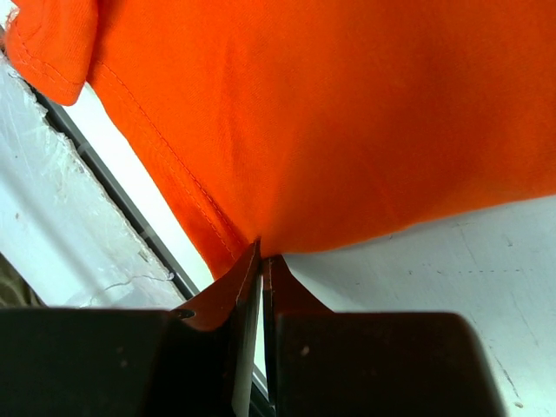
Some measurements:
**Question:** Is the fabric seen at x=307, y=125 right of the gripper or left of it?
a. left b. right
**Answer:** b. right

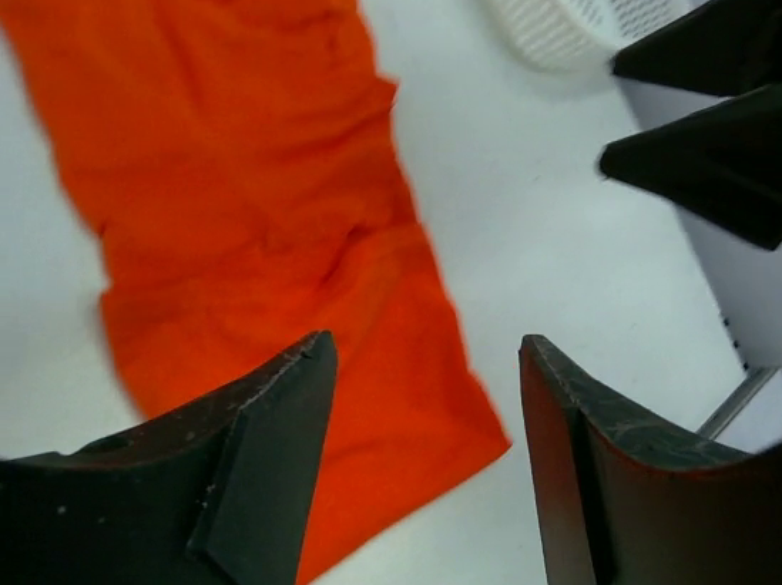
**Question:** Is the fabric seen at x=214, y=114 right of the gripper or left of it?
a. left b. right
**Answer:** a. left

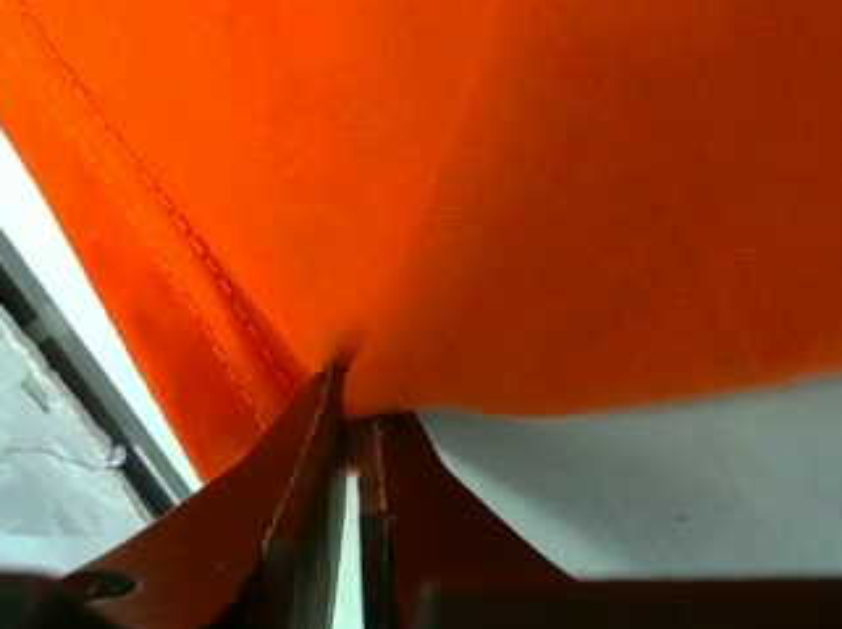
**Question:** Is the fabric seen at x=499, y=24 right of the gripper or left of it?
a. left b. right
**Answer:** b. right

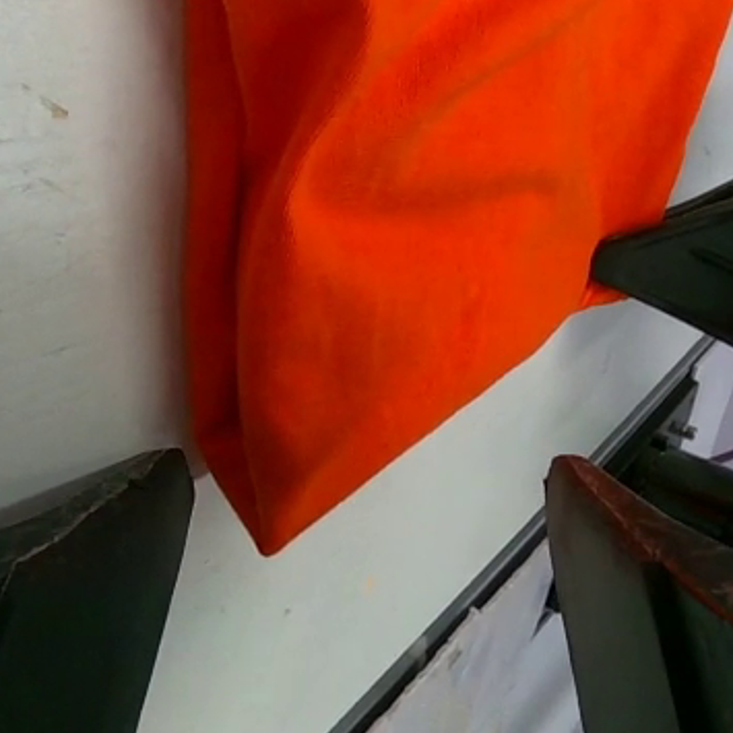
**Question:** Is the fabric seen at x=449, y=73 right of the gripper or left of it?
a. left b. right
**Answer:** b. right

